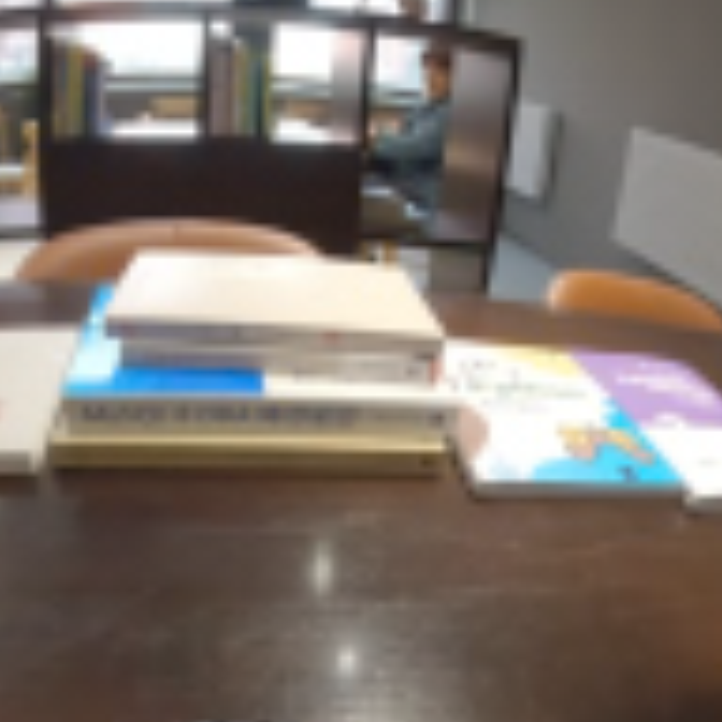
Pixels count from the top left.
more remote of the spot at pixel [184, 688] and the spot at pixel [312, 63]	spot at pixel [312, 63]
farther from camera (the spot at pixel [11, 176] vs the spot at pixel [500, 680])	spot at pixel [11, 176]
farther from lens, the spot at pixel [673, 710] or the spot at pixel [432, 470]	spot at pixel [432, 470]
